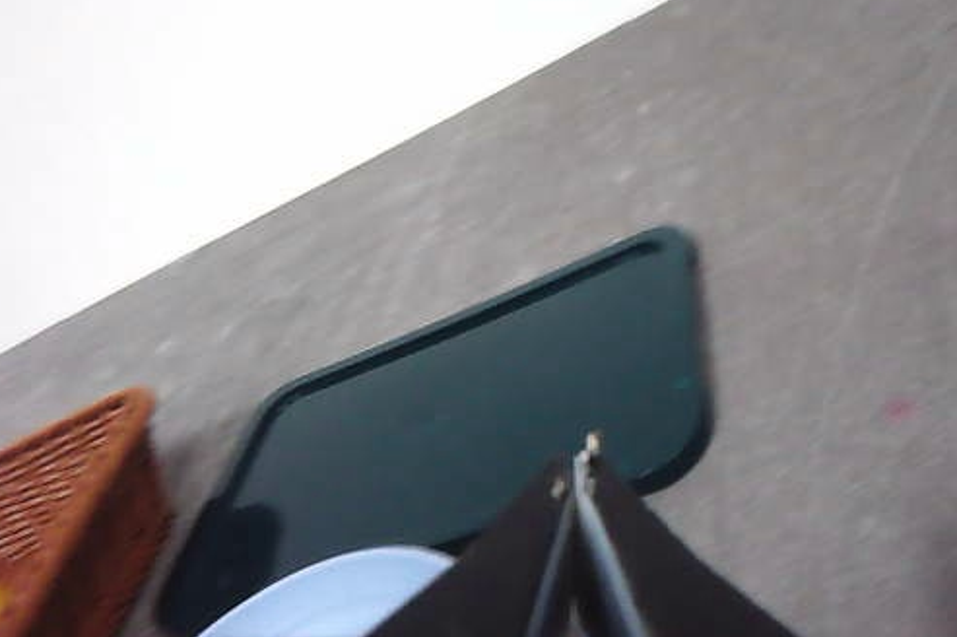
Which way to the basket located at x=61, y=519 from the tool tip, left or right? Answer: left
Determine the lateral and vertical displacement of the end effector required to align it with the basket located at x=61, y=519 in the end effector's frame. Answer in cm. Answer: 22.0 centimeters left and 14.9 centimeters down
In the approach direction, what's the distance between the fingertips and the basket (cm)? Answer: about 21.5 centimeters
